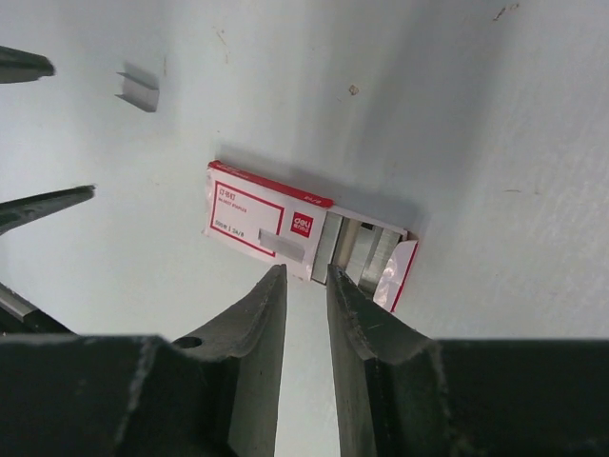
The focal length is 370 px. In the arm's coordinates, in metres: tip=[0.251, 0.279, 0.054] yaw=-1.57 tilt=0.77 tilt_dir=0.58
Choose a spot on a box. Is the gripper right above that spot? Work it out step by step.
Box: at (278, 223)
Spot straight below the gripper: (328, 257)
Offset right in the picture ≈ -0.025 m
Offset up in the picture ≈ 0.014 m
Picture right, in the arm's axes = (cos(yaw), sin(yaw)) = (cos(-1.57), sin(-1.57)) = (0.001, -1.000)
Picture up, in the arm's axes = (-sin(yaw), cos(yaw)) = (1.000, 0.001)
Move = offset right × picture right + offset up × picture up = -0.025 × (0.001, -1.000) + 0.014 × (1.000, 0.001) = (0.014, 0.025) m
Target = tip + move = (0.251, 0.279) + (0.014, 0.025) = (0.265, 0.304) m
Length of the move = √(0.014² + 0.025²) = 0.029 m
Lined up (within 0.02 m)? 0.029 ≥ 0.02, so no
